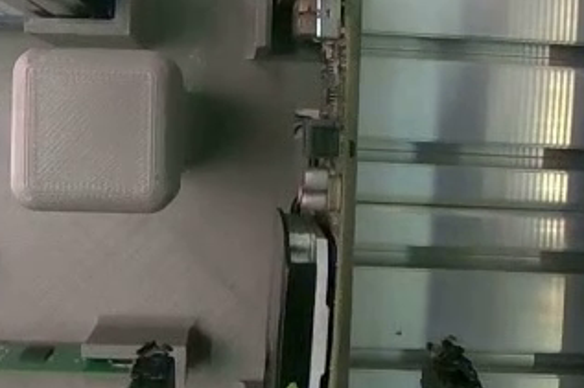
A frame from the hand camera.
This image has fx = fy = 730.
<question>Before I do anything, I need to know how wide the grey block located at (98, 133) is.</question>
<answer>About 30 mm.</answer>
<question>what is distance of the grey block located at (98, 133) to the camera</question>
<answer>I'd estimate 126 mm.</answer>
